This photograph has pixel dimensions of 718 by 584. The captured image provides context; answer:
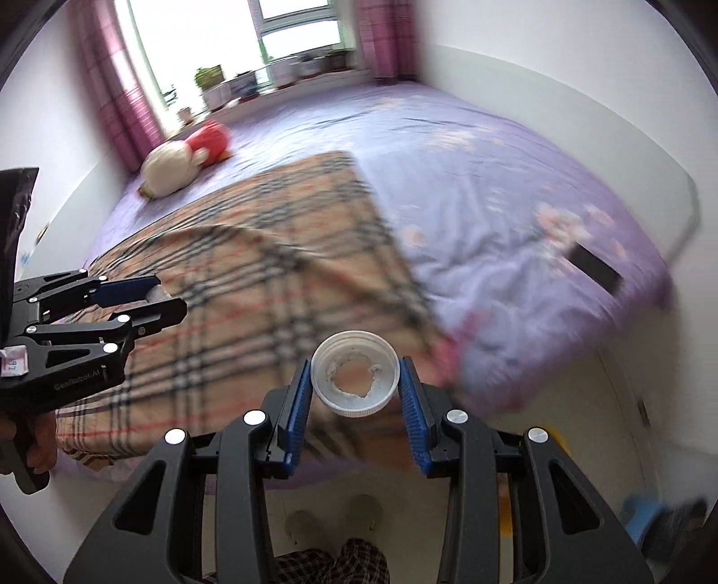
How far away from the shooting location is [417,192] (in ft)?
2.379

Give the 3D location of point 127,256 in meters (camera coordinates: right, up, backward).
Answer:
(-0.395, 0.067, -0.346)

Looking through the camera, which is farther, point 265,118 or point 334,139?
point 265,118

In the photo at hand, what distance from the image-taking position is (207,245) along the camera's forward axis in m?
0.299

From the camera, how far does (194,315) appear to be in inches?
9.24

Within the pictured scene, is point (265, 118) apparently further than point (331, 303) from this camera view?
Yes

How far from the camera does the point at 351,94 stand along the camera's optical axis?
142.2 centimetres

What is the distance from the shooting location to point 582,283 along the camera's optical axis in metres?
0.459

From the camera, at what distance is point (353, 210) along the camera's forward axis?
28.9 cm

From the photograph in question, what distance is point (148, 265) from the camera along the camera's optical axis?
0.309 meters

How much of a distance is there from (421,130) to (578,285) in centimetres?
88.1

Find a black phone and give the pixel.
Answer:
(595, 267)

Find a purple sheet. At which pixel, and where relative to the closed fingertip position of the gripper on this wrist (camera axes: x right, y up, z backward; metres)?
[494, 188], offset (0.396, 0.348, -0.564)

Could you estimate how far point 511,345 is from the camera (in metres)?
0.422

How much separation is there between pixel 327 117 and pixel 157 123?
1230 mm

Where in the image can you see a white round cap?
(356, 380)

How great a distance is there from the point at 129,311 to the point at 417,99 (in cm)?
164.5

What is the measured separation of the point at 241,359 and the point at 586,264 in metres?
0.705

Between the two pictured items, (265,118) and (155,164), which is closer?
(155,164)

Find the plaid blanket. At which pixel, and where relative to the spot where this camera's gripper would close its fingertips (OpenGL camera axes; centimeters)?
[269,269], offset (-8.5, 6.1, -12.3)

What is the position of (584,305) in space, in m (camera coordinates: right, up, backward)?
(0.466, -0.019, -0.427)

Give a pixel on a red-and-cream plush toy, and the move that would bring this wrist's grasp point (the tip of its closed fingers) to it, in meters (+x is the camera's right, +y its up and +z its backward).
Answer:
[184, 157], offset (-0.811, 0.682, -0.854)

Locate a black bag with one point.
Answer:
[14, 215]
